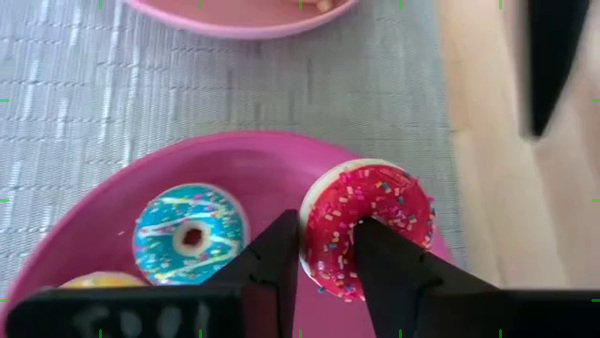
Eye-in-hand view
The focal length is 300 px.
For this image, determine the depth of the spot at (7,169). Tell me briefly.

The spot at (7,169) is at a depth of 5.7 in.

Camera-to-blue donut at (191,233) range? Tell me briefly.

The blue donut at (191,233) sits 5.5 in from the camera.

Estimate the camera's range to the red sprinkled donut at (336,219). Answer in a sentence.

The scene depth at the red sprinkled donut at (336,219) is 3.6 in.

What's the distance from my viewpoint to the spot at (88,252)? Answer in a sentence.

The distance from the camera to the spot at (88,252) is 5.0 in.

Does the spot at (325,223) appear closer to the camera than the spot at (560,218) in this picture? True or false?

True.

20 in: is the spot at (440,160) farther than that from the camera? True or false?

False.

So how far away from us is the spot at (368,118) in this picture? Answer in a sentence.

The distance from the camera to the spot at (368,118) is 7.3 in.

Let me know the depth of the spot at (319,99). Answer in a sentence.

The z-distance from the camera to the spot at (319,99) is 7.2 in.

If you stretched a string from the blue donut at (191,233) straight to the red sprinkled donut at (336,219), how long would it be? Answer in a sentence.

Measured point to point, the blue donut at (191,233) and the red sprinkled donut at (336,219) are 3.1 in apart.

